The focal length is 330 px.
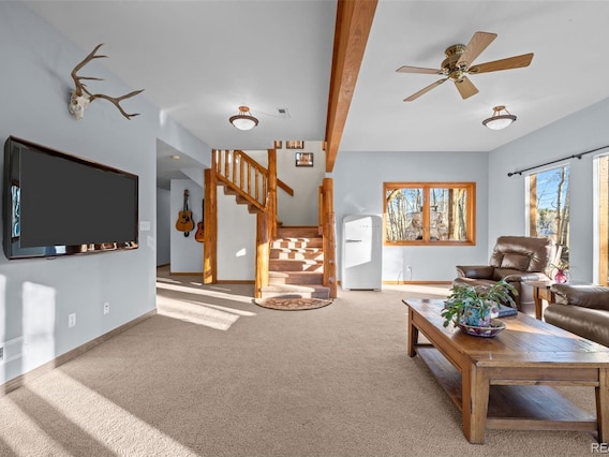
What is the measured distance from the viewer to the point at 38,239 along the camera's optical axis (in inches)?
92.3

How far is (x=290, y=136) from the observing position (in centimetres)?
529

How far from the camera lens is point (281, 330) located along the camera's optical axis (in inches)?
138

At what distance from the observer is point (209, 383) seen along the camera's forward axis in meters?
2.34

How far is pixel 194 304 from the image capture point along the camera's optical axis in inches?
189

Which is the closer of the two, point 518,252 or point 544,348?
point 544,348

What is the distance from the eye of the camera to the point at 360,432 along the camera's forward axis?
5.73 feet

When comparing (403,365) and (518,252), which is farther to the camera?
(518,252)

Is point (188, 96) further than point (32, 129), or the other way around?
point (188, 96)

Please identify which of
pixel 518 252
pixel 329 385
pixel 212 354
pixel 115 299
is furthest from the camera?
pixel 518 252

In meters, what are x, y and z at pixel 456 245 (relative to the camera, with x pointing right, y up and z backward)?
(3.02, -0.33, -6.37)

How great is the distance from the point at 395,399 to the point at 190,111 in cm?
397

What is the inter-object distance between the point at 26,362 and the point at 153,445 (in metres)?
1.43

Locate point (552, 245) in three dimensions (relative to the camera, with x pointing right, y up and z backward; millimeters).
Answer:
(3181, -213, -4062)

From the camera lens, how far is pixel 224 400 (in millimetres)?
2102

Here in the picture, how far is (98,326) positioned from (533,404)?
3497 mm

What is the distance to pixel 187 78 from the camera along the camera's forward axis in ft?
11.1

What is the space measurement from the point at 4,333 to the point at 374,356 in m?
2.67

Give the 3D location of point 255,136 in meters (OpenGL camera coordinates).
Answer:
(-0.79, 1.51, -5.41)

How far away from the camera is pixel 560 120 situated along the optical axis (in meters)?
4.42

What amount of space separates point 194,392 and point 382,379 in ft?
4.29

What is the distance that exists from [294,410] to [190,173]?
5.61 meters

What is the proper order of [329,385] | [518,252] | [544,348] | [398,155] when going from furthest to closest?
[398,155] → [518,252] → [329,385] → [544,348]
